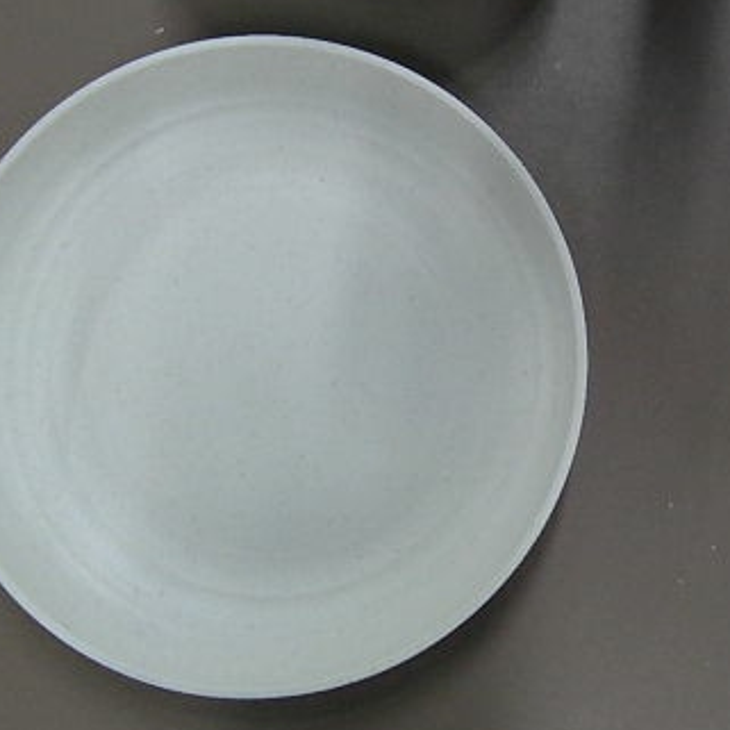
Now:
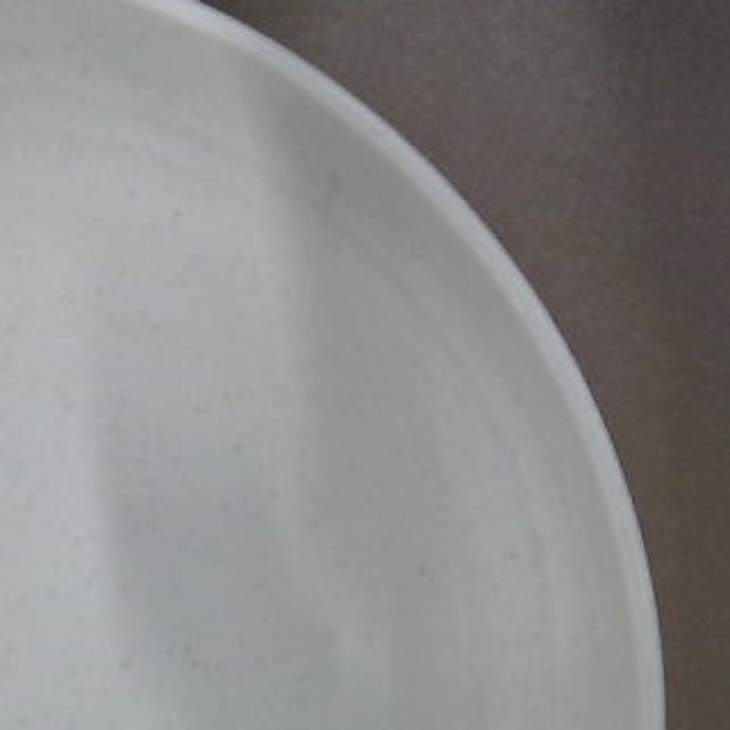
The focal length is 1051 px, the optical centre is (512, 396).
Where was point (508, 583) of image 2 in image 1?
[522, 382]
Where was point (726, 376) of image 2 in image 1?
[639, 317]
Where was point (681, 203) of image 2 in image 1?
[636, 237]
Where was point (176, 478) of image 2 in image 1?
[379, 305]
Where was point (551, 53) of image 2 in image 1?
[594, 160]
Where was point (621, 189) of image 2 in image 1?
[611, 225]
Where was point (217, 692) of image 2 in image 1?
[371, 408]
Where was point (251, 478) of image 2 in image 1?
[414, 312]
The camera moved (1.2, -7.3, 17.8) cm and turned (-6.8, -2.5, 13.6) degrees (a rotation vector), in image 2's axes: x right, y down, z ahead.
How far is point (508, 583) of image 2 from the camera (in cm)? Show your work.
Same point in image 1: (522, 382)
Lens distortion: small
Without the rotation = (522, 382) rotated by (6.8, 2.5, -13.6) degrees = (549, 250)
Disparity in y = 250 − 583 = -333 px
Pixels from centre = 250 − 396 = -146 px
Depth = (focal length × move down − pixels from centre × move ahead) ÷ disparity = (1051 × (-7.3) − (-146) × 17.8) ÷ (-333) = (-7672.3 − (-2598.8)) ÷ (-333) = -5073.5 ÷ (-333) = 15.2 cm
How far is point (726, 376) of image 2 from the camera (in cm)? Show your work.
Same point in image 1: (639, 317)
Lens distortion: small
Without the rotation = (639, 317) rotated by (6.8, 2.5, -13.6) degrees = (650, 156)
Disparity in y = 156 − 376 = -220 px
Pixels from centre = 156 − 396 = -240 px
Depth = (focal length × move down − pixels from centre × move ahead) ÷ disparity = (1051 × (-7.3) − (-240) × 17.8) ÷ (-220) = (-7672.3 − (-4272)) ÷ (-220) = -3400.3 ÷ (-220) = 15.5 cm
